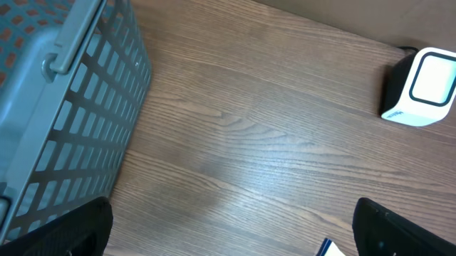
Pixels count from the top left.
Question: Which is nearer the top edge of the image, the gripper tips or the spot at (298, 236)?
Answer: The gripper tips.

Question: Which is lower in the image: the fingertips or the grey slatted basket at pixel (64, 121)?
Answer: The fingertips.

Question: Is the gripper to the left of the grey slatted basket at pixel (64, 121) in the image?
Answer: No.

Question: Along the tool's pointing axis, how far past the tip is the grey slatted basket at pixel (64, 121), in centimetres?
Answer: 11.4 cm.

